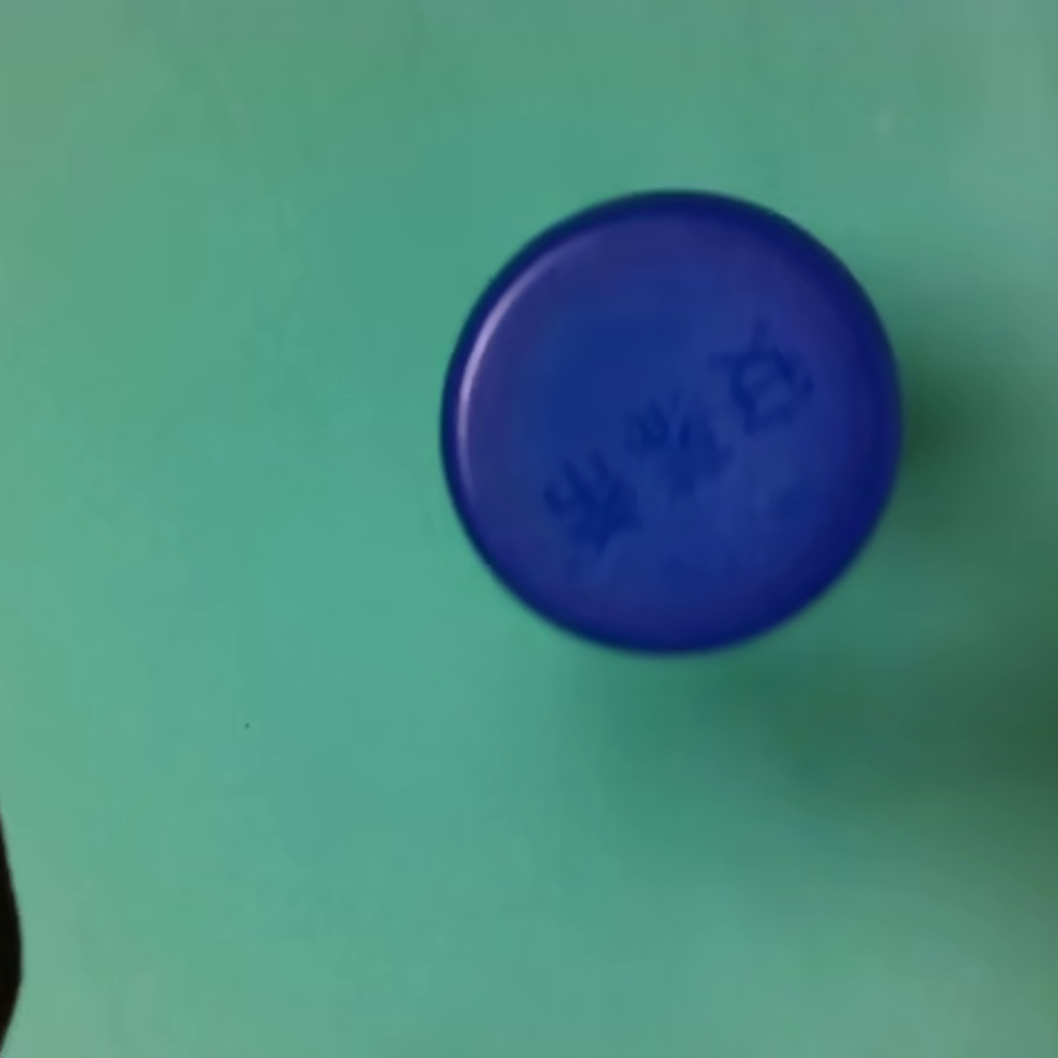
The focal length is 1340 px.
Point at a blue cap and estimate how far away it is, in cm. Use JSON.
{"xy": [675, 417], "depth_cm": 15.2}
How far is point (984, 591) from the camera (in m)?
0.329
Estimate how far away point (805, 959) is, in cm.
34.6
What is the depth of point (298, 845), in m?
0.345
